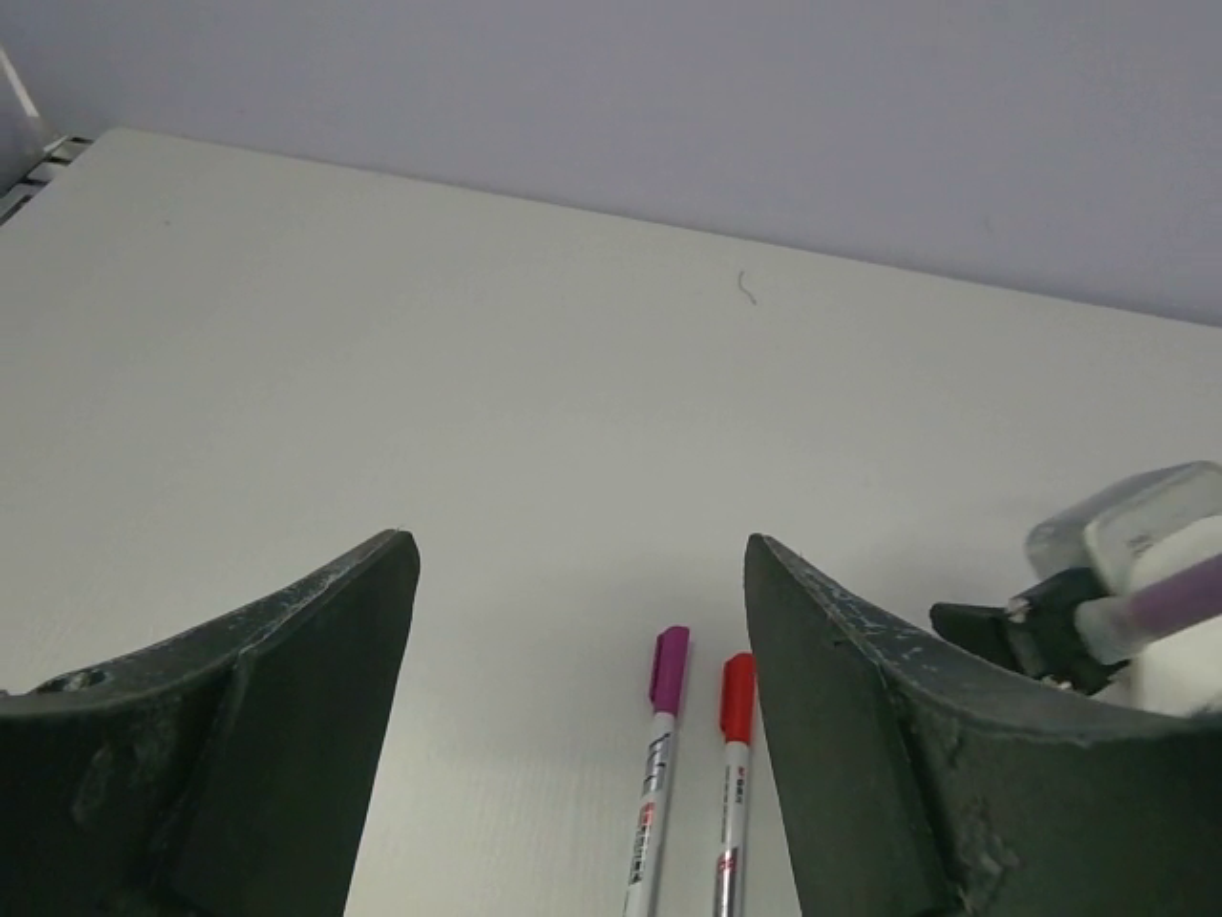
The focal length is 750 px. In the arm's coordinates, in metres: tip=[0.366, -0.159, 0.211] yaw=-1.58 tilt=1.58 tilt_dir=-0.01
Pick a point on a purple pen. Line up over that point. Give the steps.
Purple pen: at (673, 640)
Where the gripper would land: (537, 827)
Error right in the picture ≈ 0.055 m
Error up in the picture ≈ 0.081 m
Picture right, in the arm's axes = (cos(yaw), sin(yaw)) = (cos(-1.58), sin(-1.58)) = (-0.009, -1.000)
Picture up, in the arm's axes = (-sin(yaw), cos(yaw)) = (1.000, -0.009)
Move = error right × picture right + error up × picture up = 0.055 × (-0.009, -1.000) + 0.081 × (1.000, -0.009) = (0.081, -0.056) m
Target = tip + move = (0.366, -0.159) + (0.081, -0.056) = (0.447, -0.215) m
Distance to move = √(0.081² + (-0.056)²) = 0.098 m
Lined up before the move (within 0.02 m)? 0.098 ≥ 0.02, so no
